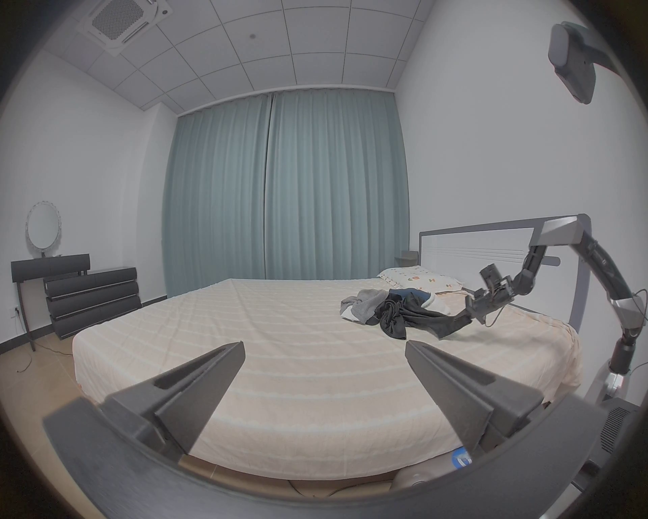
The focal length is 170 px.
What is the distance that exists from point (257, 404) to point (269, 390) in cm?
4.7

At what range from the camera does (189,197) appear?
6.300 feet

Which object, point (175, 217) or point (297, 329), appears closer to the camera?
point (297, 329)

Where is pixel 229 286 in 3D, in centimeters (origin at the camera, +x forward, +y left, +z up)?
(133.8, 77.6, -22.7)

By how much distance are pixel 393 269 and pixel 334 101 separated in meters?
2.242

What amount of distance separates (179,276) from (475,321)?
3.015m

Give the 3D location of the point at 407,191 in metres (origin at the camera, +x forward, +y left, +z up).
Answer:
(1.901, -1.021, 0.812)

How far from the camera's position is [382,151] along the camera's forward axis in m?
1.869

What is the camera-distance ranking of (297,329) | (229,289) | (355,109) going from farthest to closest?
(355,109), (229,289), (297,329)

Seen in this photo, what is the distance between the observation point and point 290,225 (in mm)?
1936

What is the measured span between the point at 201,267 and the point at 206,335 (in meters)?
1.850

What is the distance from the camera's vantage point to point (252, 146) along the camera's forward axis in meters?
1.861

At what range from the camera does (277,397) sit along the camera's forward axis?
0.314 metres

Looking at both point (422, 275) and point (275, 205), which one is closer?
point (422, 275)

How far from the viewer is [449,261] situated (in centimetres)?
118.0

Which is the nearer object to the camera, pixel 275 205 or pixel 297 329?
pixel 297 329

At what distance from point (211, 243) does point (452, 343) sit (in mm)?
2413

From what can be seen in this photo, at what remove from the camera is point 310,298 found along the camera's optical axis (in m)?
1.073

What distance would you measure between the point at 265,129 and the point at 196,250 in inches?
70.59

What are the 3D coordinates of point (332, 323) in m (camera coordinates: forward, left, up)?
(0.706, -0.042, -0.266)

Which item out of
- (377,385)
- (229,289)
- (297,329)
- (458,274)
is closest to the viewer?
(377,385)

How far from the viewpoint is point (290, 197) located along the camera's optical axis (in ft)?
6.267

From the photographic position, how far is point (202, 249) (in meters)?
1.976
